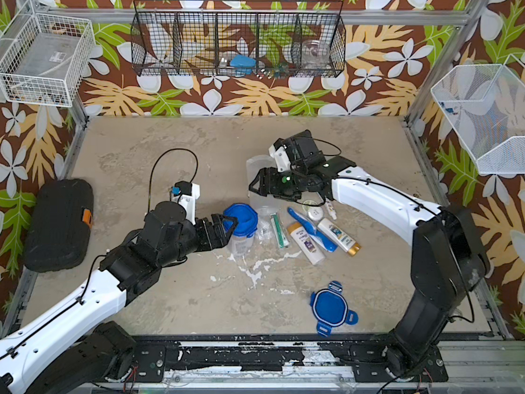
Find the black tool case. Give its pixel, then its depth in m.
(59, 225), 0.902 m
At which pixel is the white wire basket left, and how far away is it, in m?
(43, 59), 0.868 m
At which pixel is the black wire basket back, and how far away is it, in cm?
(217, 38), 98.8 cm
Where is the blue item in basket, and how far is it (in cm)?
(242, 64), 96.1 cm
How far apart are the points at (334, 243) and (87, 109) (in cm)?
94.3
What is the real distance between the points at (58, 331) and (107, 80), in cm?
84.8
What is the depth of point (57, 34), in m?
0.955
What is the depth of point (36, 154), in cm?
99.1
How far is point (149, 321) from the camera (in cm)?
81.7
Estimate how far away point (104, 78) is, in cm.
114.2
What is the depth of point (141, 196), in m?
1.062
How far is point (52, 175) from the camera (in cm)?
108.4
